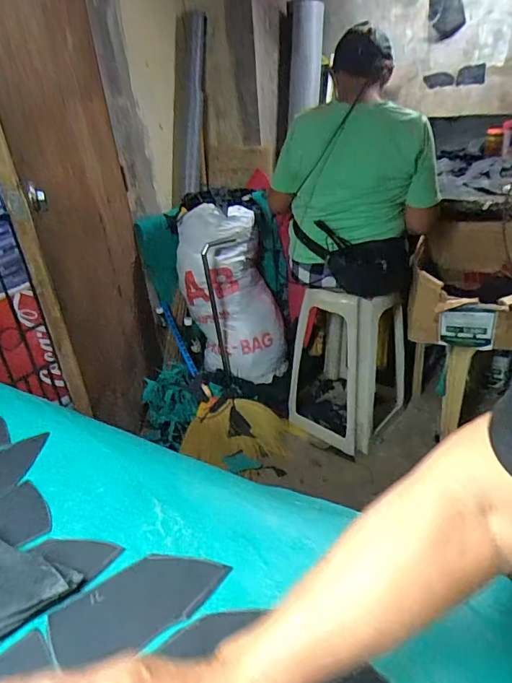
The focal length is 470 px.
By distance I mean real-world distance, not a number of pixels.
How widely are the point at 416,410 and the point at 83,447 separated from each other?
4.192 feet

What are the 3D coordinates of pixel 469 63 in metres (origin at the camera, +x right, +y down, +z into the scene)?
(0.710, -0.926, 1.564)

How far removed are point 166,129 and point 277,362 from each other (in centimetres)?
116.4

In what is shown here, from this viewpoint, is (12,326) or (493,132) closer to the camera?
(493,132)

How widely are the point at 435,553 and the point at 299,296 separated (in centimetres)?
164.3

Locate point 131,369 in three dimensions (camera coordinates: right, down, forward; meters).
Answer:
(-0.459, 0.103, 1.734)

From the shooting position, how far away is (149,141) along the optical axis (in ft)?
6.721

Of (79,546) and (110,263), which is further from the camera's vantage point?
(110,263)

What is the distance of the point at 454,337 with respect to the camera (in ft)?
4.240

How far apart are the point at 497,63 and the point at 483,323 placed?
3.029ft

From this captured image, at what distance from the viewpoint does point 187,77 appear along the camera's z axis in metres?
2.135

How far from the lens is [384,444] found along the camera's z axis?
1.591 metres

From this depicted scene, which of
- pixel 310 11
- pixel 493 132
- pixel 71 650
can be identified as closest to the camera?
pixel 71 650

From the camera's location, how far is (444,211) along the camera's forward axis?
1386mm

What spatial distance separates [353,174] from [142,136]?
4.080 feet

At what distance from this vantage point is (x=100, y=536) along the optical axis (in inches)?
20.71

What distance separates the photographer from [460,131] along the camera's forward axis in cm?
167.8

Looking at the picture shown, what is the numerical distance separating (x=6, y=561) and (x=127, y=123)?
188.6cm

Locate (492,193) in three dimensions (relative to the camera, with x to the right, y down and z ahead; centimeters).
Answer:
(69.0, -43.3, 137.2)

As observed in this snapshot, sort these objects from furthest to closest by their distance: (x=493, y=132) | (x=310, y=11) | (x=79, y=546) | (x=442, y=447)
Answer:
1. (x=310, y=11)
2. (x=493, y=132)
3. (x=79, y=546)
4. (x=442, y=447)

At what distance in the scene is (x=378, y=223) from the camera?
1253 mm

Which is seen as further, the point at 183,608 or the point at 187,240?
the point at 187,240

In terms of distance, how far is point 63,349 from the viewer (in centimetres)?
126.4
